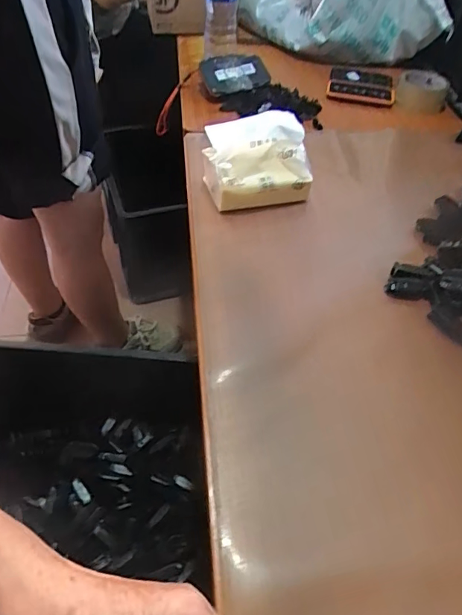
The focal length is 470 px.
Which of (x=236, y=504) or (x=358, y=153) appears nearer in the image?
(x=236, y=504)

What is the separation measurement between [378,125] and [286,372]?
0.616 m

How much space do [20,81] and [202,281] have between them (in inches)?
13.78

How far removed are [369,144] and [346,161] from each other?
0.253ft

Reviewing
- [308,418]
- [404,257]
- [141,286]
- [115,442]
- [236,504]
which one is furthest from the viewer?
[141,286]

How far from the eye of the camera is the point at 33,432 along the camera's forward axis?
0.988 m

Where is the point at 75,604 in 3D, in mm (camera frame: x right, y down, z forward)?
(-72, 137, 216)

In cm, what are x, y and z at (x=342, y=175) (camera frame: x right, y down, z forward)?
(17.6, -20.9, 74.2)

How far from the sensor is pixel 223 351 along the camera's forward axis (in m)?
0.493

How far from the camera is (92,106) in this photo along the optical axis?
0.900 metres

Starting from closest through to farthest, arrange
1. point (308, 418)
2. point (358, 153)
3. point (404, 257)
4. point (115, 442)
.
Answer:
1. point (308, 418)
2. point (404, 257)
3. point (358, 153)
4. point (115, 442)

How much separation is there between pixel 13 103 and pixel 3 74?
4.2 cm

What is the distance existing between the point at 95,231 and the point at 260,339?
512 millimetres

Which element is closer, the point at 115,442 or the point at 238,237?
the point at 238,237

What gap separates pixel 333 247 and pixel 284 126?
0.193 meters

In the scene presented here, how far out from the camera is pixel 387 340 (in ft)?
1.707

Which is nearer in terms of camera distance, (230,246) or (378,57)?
(230,246)

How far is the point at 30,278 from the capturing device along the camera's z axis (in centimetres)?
110.2

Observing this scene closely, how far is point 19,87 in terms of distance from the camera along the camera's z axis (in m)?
0.611

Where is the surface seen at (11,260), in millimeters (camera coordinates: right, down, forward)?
(-504, -109, 1075)

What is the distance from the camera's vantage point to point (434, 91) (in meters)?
0.940

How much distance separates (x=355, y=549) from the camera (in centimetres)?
37.8

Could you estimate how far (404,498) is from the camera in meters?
0.411
